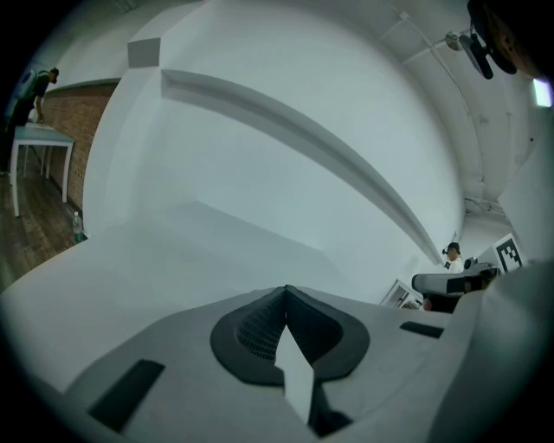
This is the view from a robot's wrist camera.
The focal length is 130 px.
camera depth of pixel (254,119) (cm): 67.5
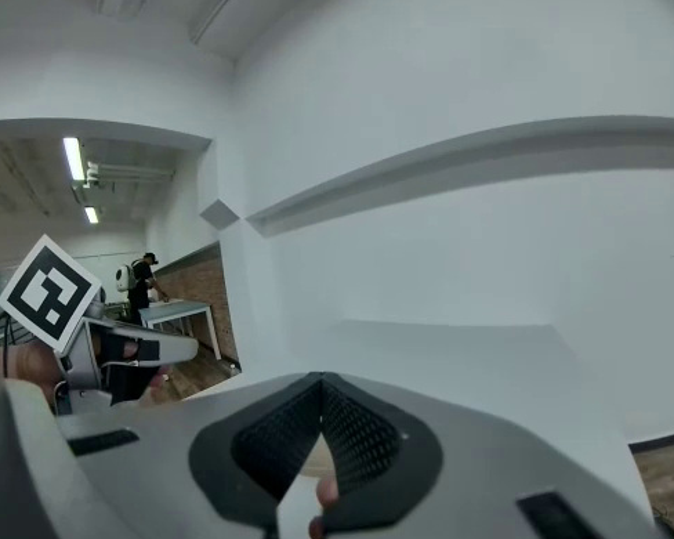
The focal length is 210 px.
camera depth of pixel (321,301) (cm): 124.5
